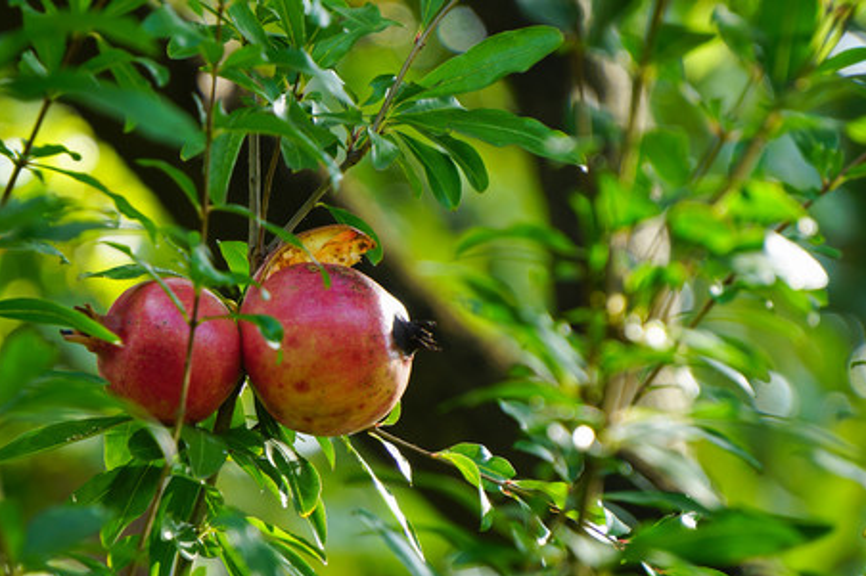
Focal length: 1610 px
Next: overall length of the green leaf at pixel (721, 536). 6.6 cm
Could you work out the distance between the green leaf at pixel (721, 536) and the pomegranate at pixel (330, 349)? 21.7 cm
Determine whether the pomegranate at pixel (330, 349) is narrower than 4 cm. No
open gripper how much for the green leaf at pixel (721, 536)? 1.8 cm
